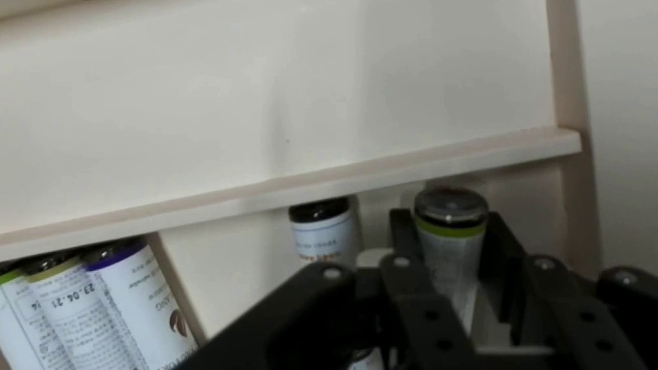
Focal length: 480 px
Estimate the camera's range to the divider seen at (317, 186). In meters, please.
0.182 meters
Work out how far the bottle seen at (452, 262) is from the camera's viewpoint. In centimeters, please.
15.5 centimeters
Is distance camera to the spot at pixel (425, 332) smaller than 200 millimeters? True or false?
true
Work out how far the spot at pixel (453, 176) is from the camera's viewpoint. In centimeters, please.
18.8 centimeters
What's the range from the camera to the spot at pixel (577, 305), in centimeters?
9.8 centimeters
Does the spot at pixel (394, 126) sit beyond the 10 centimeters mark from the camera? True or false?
true
